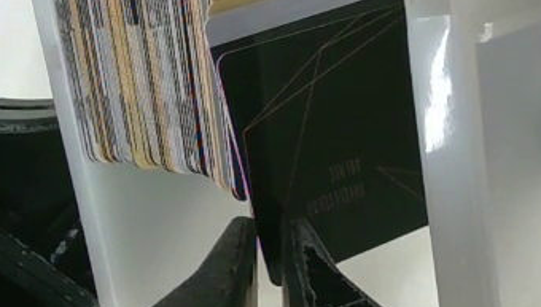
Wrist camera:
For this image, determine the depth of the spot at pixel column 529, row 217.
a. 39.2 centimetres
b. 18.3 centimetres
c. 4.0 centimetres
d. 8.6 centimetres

b. 18.3 centimetres

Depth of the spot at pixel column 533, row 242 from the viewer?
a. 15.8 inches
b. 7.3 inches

b. 7.3 inches

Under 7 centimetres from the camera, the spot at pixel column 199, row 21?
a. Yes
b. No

b. No

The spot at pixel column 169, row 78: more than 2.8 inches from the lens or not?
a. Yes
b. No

a. Yes

